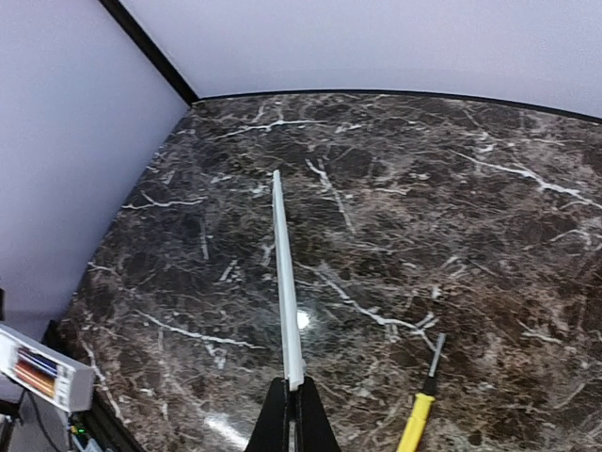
the surface at <487, 172>/the surface at <223, 179> farther from lens	The surface at <223, 179>.
the surface at <85, 234>/the surface at <409, 350> farther from lens	The surface at <85, 234>.
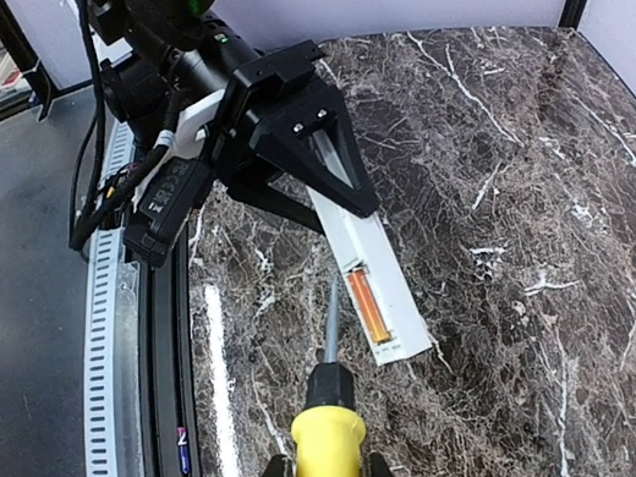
the surface at <420, 31>/the surface at <410, 365> farther from lens	The surface at <420, 31>.
the surface at <617, 210>/the surface at <184, 132> farther from lens	The surface at <617, 210>.
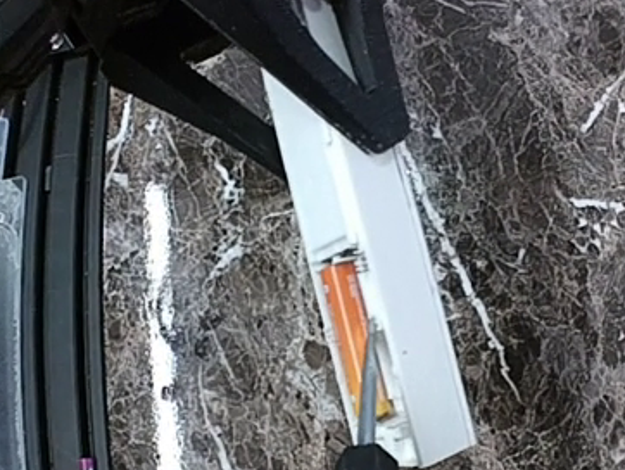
the surface at <423, 368>/the surface at <192, 363> farther from lens	The surface at <192, 363>.
the surface at <435, 413>/the surface at <525, 370> farther from lens	The surface at <525, 370>.
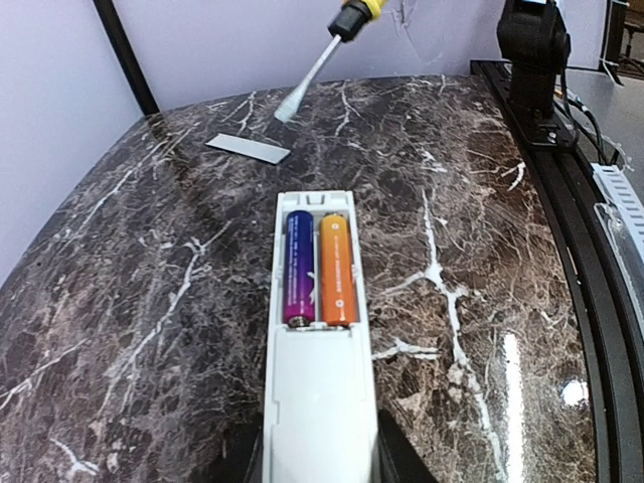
the surface at <126, 63>/the surface at <476, 375> farther from lens	The surface at <126, 63>.
the surface at <371, 471>/the surface at <541, 360> farther from lens	The surface at <541, 360>.
